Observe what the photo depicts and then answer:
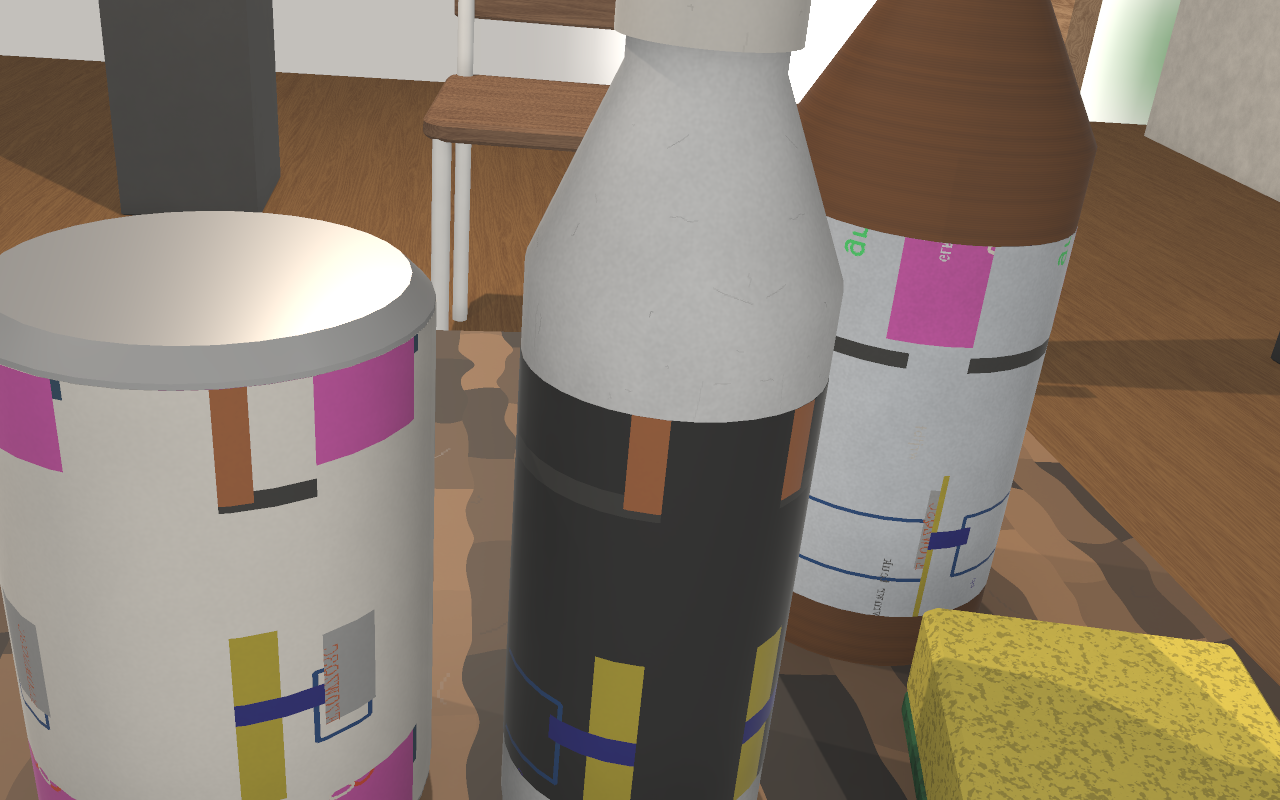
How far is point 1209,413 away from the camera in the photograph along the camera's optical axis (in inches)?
82.98

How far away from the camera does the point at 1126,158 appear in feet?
13.808

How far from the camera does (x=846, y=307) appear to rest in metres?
0.254

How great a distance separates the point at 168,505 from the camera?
166 mm

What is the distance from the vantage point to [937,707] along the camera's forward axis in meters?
0.236

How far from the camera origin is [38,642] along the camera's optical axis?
183 millimetres

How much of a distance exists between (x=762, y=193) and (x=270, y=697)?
112 mm

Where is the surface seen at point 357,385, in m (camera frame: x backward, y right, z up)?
(-0.173, -0.043, 0.002)

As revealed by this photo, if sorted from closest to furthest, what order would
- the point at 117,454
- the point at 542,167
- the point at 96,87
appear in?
the point at 117,454
the point at 542,167
the point at 96,87

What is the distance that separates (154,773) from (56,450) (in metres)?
0.059

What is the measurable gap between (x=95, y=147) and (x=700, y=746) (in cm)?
335.2

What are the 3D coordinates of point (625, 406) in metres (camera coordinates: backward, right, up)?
(-0.178, -0.002, -0.001)

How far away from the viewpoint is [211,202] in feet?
8.604

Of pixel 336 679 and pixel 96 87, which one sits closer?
pixel 336 679

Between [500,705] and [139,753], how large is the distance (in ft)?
0.302

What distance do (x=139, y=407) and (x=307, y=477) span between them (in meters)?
0.026

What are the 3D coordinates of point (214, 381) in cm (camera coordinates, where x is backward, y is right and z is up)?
(-15.9, -5.9, 0.3)

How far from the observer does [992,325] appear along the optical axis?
25.0cm

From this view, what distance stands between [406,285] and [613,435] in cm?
4.3

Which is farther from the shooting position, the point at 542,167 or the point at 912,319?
the point at 542,167

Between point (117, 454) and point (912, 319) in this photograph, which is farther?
point (912, 319)

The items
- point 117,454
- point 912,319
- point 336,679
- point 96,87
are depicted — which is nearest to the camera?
point 117,454

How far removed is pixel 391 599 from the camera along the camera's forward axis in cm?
19.7
